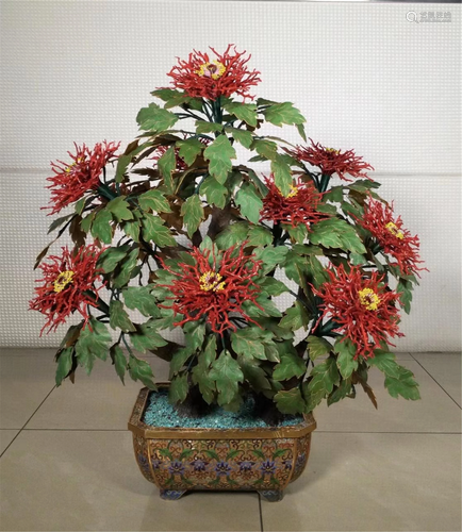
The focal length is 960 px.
Measure the straight-line distance from the rectangular planter at pixel <219, 456> to the planter rim at pixel <211, 433>. A rough figure will do. Spell it out.
four centimetres
What depth does the camera see the rectangular planter at pixel <219, 456> at? A rough figure will do. Spell it out.
one hundred forty-six centimetres
Estimate the camera's range to the bonsai tree. A rough figure will do. Spell it out.
one hundred thirty-four centimetres
Length of the straight line joining the coral flower at pixel <214, 287> and the surface at <109, 89>? A rough figure will do. Spell it out.
ninety-two centimetres
Quick one: the surface at <109, 89> or the planter rim, which is farther out from the camera?
the surface at <109, 89>
Which is at a greater distance from the camera, the surface at <226, 10> or the coral flower at pixel <214, 287>?
the surface at <226, 10>
Work out how far the surface at <27, 120> is from the camera's viewpoint. A rough figure will do. Spell it out.
two hundred ten centimetres
